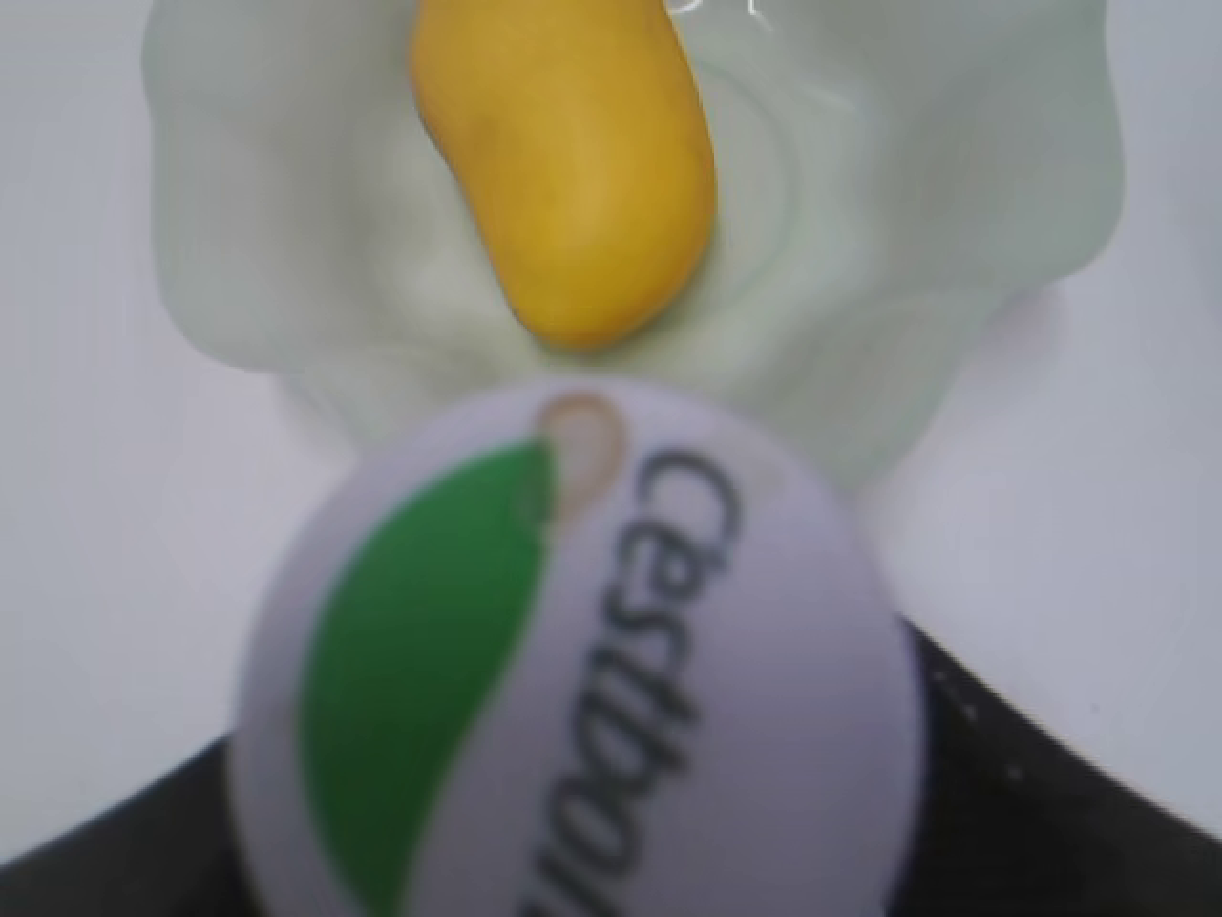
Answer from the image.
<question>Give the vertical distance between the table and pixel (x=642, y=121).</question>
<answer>Its height is 4.7 cm.</answer>
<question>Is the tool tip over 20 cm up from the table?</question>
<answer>nope</answer>
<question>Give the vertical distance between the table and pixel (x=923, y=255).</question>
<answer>Its height is 2.9 cm.</answer>
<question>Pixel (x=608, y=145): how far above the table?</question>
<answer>It's 4.9 cm up.</answer>
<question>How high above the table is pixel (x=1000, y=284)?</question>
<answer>Its height is 4.5 cm.</answer>
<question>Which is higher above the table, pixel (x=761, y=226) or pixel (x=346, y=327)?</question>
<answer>Pixel (x=346, y=327) is higher.</answer>
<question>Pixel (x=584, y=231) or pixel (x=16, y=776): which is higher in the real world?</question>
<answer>Pixel (x=584, y=231) is higher.</answer>
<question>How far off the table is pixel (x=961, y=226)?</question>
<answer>It's 3.5 cm up.</answer>
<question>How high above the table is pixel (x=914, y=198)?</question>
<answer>Its height is 2.3 cm.</answer>
